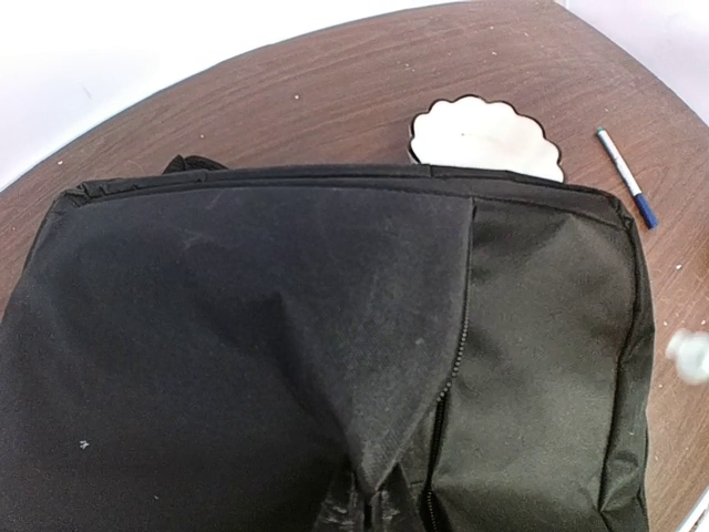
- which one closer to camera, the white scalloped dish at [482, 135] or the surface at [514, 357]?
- the surface at [514, 357]
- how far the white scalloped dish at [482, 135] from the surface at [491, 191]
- 7.0 in
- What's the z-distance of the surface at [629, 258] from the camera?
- 6.5 in
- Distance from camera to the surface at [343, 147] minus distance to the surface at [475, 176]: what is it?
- 6.7 in
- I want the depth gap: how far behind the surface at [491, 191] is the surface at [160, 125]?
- 7.6 in
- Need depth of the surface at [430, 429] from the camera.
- 6.2 in
